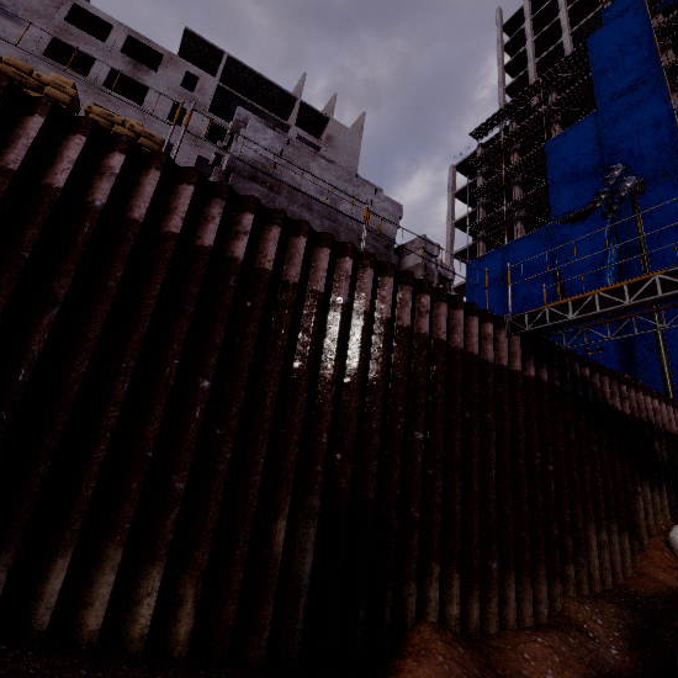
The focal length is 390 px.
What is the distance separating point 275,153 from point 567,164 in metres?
31.0

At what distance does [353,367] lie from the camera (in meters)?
6.92

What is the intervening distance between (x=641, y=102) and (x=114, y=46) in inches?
1557

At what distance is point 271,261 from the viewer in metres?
6.43

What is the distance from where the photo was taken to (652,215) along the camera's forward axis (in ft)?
78.8

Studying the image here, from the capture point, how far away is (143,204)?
5.48 metres

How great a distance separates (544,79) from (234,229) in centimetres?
4165

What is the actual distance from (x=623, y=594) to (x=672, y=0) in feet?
144

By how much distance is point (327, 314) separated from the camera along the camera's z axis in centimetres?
698

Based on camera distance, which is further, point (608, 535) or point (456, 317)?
point (608, 535)

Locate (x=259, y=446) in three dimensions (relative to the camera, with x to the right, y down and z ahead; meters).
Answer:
(-1.15, 1.52, 5.67)

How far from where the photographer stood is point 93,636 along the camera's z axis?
4.25 metres

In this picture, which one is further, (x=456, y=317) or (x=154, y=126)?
(x=154, y=126)

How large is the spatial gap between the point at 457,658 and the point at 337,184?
28.2 feet

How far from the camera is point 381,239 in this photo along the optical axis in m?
8.95

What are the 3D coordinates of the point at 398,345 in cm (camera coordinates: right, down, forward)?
(113, 10, 764)

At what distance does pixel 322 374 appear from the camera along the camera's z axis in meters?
6.62

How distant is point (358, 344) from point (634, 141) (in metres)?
30.2

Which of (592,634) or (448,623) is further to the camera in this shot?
(592,634)

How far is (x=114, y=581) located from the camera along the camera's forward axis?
444cm

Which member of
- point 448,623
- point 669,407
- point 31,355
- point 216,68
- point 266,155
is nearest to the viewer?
point 31,355

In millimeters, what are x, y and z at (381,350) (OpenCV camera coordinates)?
(765, 187, 7308)

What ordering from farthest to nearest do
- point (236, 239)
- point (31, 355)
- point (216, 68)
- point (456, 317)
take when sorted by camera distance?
1. point (216, 68)
2. point (456, 317)
3. point (236, 239)
4. point (31, 355)
